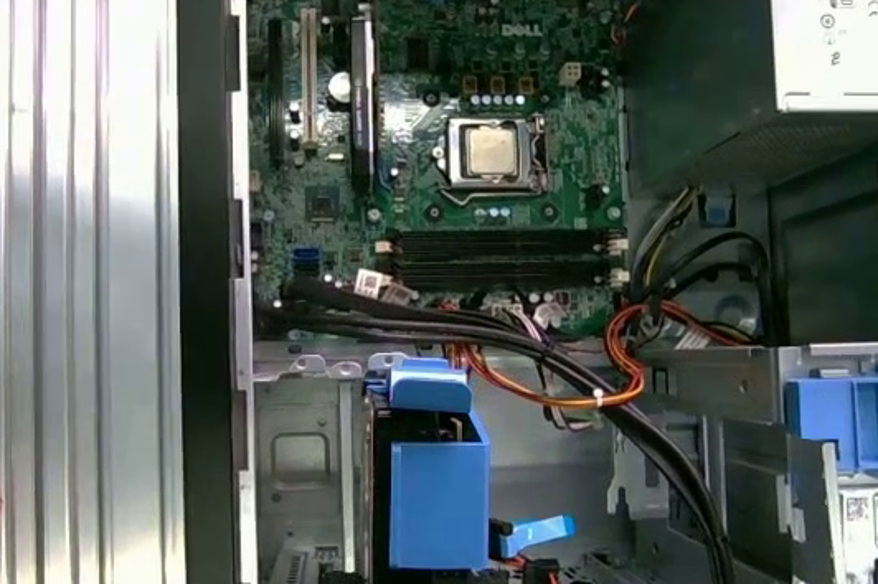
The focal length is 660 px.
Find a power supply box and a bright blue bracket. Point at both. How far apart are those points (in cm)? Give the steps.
Power supply box: pixel (764, 60), depth: about 29.3 cm
Bright blue bracket: pixel (852, 411), depth: about 27.0 cm
Gap across the image: about 15.9 cm
Depth gap = 29.3 - 27.0 = 2.3 cm
Total distance = sqrt(gap across the image^2 + depth gap^2) = sqrt(15.9^2 + 2.3^2) = 16.1 cm
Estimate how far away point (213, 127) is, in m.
0.255
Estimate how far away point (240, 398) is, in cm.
25.6
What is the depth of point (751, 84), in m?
0.303
